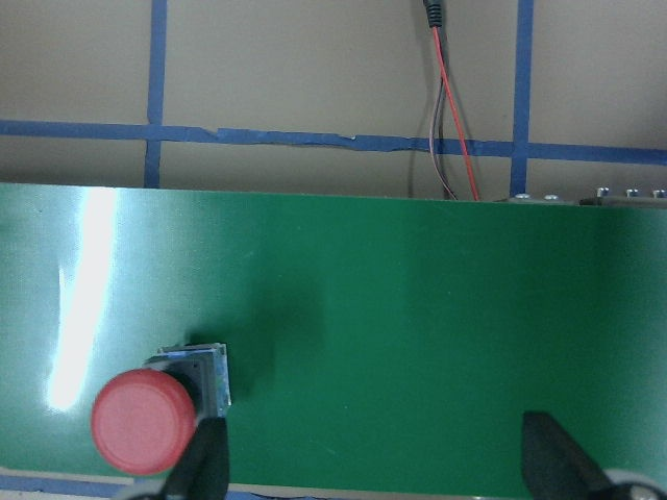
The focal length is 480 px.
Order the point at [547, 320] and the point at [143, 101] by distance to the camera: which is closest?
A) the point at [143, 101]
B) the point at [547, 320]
B
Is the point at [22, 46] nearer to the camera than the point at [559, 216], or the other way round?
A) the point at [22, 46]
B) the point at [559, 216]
B
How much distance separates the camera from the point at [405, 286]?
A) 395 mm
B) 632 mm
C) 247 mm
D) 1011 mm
C
